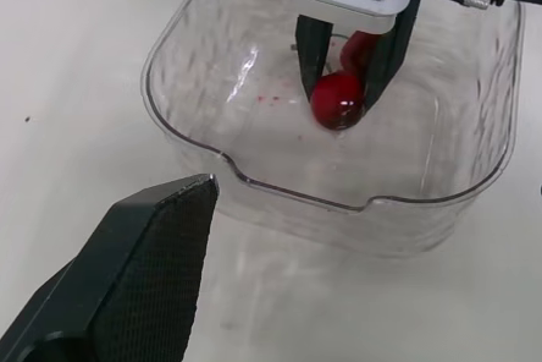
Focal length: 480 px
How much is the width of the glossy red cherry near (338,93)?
It's about 28mm across.
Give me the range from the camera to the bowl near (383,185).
About 253mm from the camera.
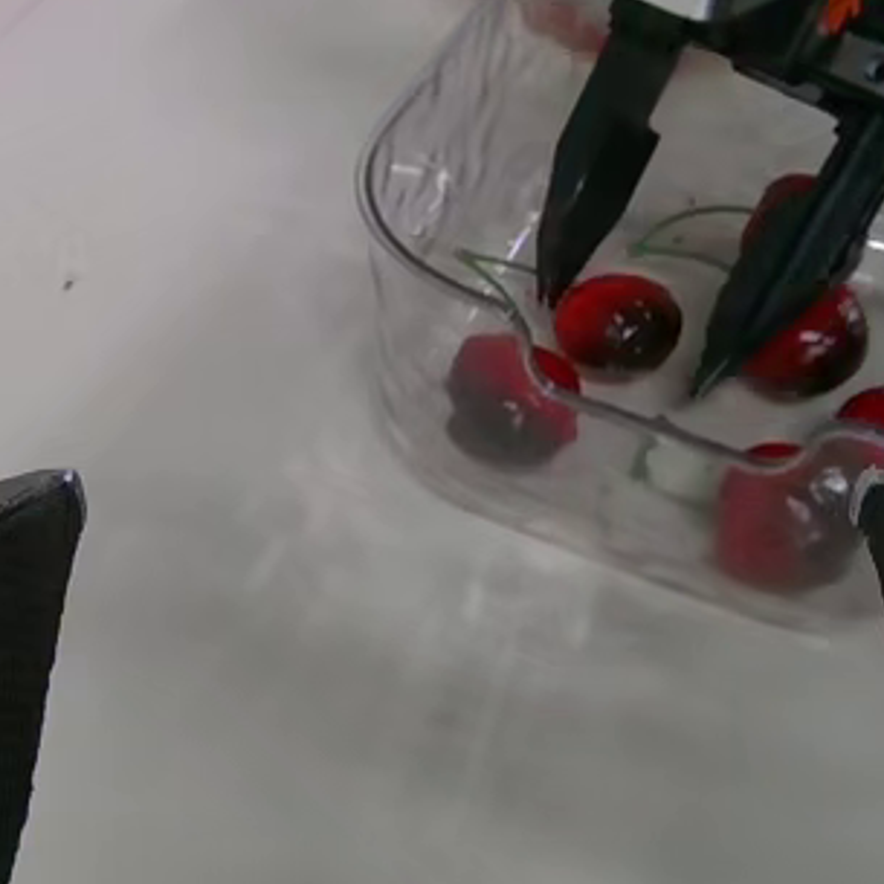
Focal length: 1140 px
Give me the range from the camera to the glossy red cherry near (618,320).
About 282mm from the camera.
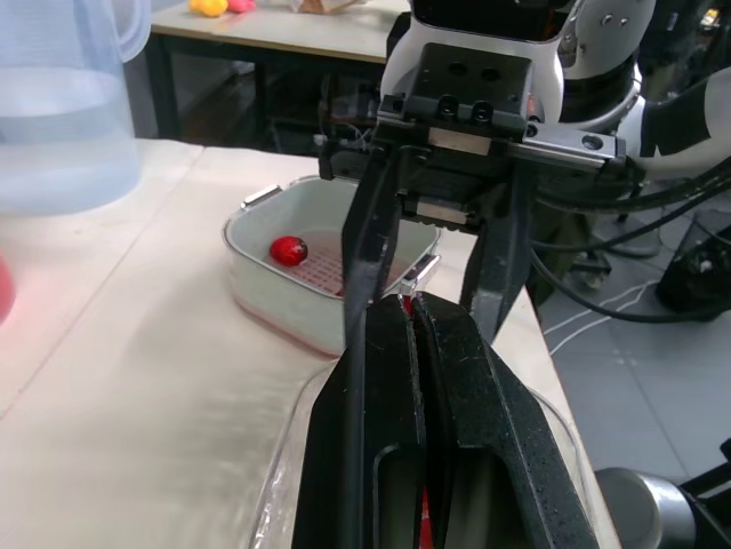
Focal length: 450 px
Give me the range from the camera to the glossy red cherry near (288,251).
About 390mm from the camera.
